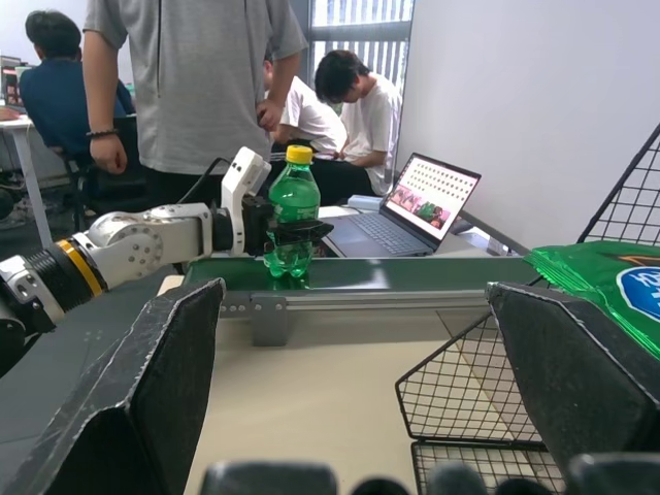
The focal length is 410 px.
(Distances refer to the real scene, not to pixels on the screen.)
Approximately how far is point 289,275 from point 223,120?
0.694 meters

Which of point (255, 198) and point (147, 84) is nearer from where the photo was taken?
point (255, 198)

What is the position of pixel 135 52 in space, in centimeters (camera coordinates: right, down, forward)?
(-46.8, -48.5, 99.2)

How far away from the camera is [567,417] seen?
2.85 inches

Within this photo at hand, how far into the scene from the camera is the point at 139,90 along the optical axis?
3.360 feet

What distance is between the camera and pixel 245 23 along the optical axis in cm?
100.0

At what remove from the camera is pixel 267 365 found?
44.3 cm

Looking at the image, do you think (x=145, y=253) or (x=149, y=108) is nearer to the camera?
(x=145, y=253)

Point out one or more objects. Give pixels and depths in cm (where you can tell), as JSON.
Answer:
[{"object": "laptop", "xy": [408, 206], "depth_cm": 118.2}, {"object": "green soda bottle", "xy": [294, 210], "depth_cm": 47.9}, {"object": "conveyor", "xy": [413, 274]}]

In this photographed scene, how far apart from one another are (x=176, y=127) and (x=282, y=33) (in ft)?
1.190

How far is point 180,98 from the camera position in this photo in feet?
3.331

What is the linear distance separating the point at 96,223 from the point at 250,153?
0.571 feet

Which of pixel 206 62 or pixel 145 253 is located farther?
pixel 206 62

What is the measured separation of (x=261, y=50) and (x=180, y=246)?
78.6 centimetres

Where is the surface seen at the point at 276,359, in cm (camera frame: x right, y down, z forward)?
(-5.4, 12.3, 45.5)

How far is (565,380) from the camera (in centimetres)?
7.3

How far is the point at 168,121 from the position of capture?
1.031 metres

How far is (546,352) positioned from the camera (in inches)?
3.09
